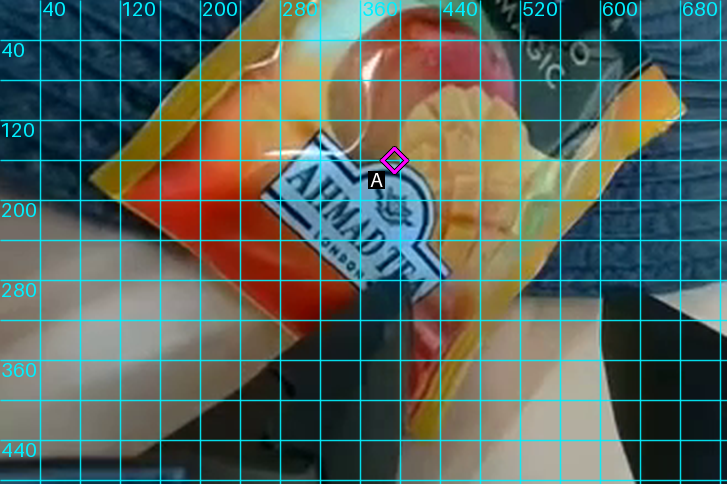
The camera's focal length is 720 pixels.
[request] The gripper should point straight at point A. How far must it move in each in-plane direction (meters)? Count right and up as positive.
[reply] (-0.017, +0.026)
